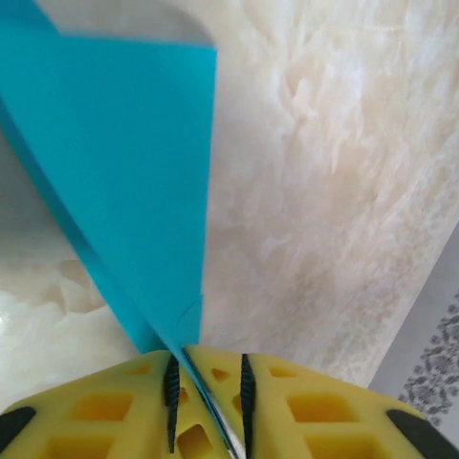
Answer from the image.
**Question:** Advance the TCP 2 centimetres along its approach direction: would it remain short of the teal paper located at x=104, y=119? Yes or no?
**Answer:** Yes.

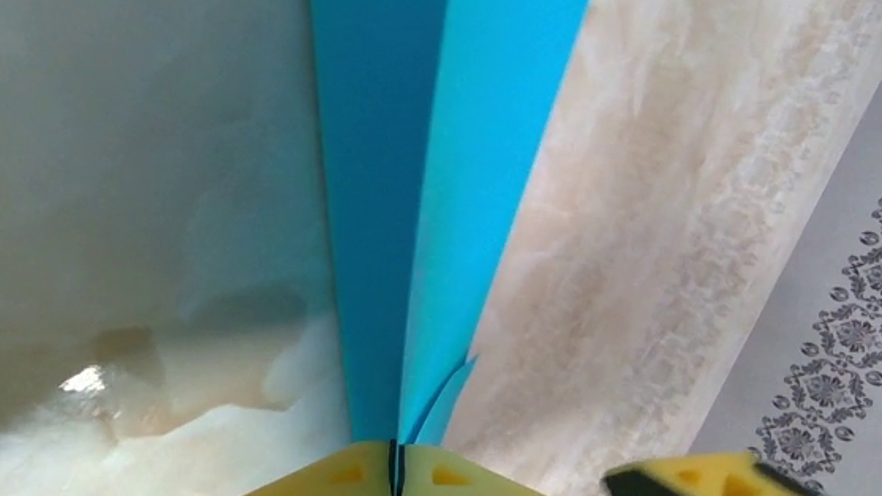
**Question:** Advance the TCP 7.6 centimetres along its approach direction: would it remain short of the teal paper located at x=446, y=19? Yes or no?
**Answer:** No.

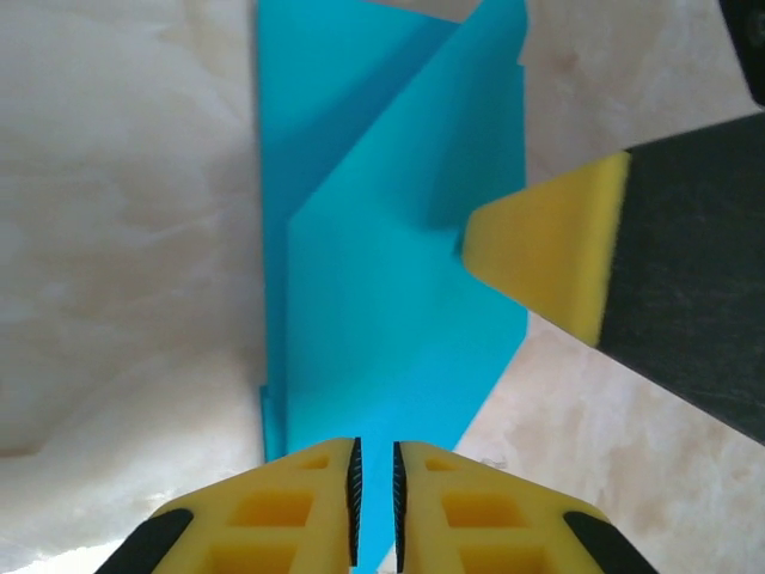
**Question:** Advance the TCP 7.9 centimetres along its approach direction: would it remain short of the teal paper located at x=402, y=343? Yes or no?
**Answer:** No.

